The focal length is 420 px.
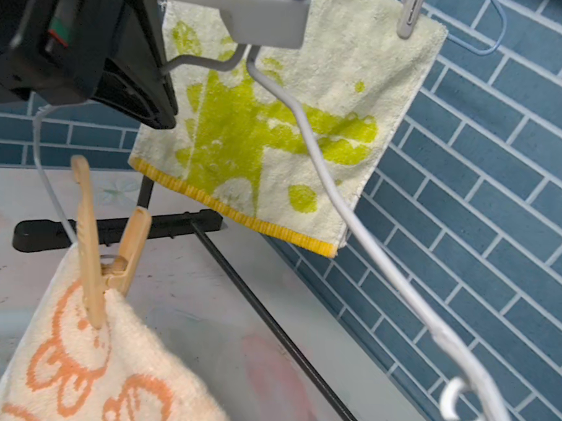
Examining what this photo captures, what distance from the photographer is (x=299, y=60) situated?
0.420 meters

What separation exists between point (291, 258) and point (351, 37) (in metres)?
0.455

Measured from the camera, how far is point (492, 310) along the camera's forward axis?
0.557 metres

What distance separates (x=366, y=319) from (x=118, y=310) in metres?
0.550

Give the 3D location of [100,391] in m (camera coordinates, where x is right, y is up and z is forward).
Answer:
(-0.088, -0.083, 0.195)

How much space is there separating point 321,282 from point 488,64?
403 mm

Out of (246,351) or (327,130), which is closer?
(327,130)

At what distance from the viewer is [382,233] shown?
670mm

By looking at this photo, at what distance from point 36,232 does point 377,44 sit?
1.438 ft

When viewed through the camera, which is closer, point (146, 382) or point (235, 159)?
point (146, 382)

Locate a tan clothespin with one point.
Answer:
[104, 263]

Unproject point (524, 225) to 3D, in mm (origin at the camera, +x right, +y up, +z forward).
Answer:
(313, -20, 534)

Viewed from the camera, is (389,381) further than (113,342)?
Yes

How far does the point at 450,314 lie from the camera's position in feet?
1.955

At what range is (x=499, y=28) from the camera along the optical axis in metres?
0.556

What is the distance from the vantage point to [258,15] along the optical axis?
142 mm

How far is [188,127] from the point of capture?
1.422 feet

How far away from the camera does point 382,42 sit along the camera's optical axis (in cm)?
41.4
